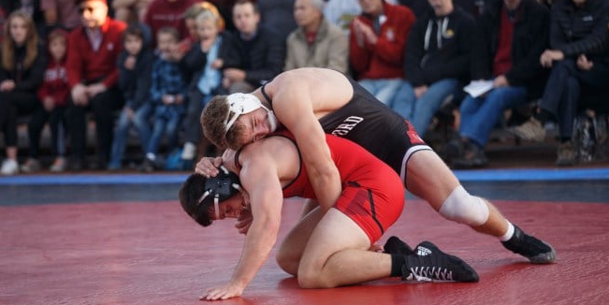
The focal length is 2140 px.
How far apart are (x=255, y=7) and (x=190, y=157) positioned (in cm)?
136

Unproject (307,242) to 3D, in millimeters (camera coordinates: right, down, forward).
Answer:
(10, 331, 7863)

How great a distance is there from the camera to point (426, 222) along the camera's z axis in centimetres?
1076

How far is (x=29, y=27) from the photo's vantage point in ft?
62.0

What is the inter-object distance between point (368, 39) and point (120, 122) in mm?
2773

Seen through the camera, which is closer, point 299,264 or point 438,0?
point 299,264

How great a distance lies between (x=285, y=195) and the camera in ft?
25.8

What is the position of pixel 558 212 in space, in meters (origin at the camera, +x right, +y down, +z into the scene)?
(1.30, 0.31, 10.94)

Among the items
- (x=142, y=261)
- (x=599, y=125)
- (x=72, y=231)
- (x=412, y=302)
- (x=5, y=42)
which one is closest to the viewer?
(x=412, y=302)

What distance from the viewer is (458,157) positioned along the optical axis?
15933mm

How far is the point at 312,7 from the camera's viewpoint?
55.6 feet

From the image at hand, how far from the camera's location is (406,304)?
6.69 m

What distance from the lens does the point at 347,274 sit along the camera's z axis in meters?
7.38

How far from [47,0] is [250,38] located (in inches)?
120

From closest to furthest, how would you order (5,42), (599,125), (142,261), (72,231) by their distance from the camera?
(142,261) < (72,231) < (599,125) < (5,42)

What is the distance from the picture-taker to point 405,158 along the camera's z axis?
8.18 metres

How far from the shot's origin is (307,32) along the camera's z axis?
17.3m

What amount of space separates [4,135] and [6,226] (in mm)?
7544

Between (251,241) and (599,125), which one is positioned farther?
(599,125)

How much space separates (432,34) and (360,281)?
29.6 ft

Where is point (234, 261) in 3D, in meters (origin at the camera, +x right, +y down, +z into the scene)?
(-0.29, 0.45, 8.75)

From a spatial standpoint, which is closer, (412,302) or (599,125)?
(412,302)

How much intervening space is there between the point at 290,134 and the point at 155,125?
10489 mm
